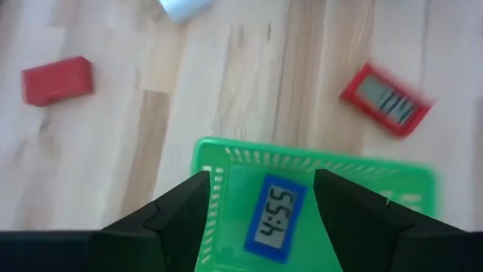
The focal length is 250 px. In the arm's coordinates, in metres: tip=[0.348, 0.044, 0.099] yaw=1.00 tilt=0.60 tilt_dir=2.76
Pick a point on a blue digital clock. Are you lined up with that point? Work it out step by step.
Blue digital clock: at (275, 219)
Spot straight below the gripper: (271, 188)
Offset right in the picture ≈ 0.002 m
Offset up in the picture ≈ -0.026 m
Picture right, in the arm's axes = (cos(yaw), sin(yaw)) = (cos(1.00), sin(1.00)) = (0.540, 0.841)
Picture up, in the arm's axes = (-sin(yaw), cos(yaw)) = (-0.841, 0.540)
Move = offset right × picture right + offset up × picture up = 0.002 × (0.540, 0.841) + (-0.026) × (-0.841, 0.540) = (0.023, -0.012) m
Target = tip + move = (0.348, 0.044) + (0.023, -0.012) = (0.371, 0.032) m
Length of the move = √(0.023² + (-0.012)²) = 0.026 m
Lined up (within 0.02 m)? 0.026 ≥ 0.02, so no
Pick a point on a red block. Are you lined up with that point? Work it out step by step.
Red block: at (56, 79)
Spot straight below the gripper: (271, 188)
Offset right in the picture ≈ -0.207 m
Offset up in the picture ≈ 0.105 m
Picture right, in the arm's axes = (cos(yaw), sin(yaw)) = (cos(1.00), sin(1.00)) = (0.540, 0.841)
Picture up, in the arm's axes = (-sin(yaw), cos(yaw)) = (-0.841, 0.540)
Move = offset right × picture right + offset up × picture up = -0.207 × (0.540, 0.841) + 0.105 × (-0.841, 0.540) = (-0.200, -0.117) m
Target = tip + move = (0.348, 0.044) + (-0.200, -0.117) = (0.148, -0.073) m
Length of the move = √((-0.200)² + (-0.117)²) = 0.232 m
Lined up (within 0.02 m)? 0.232 ≥ 0.02, so no
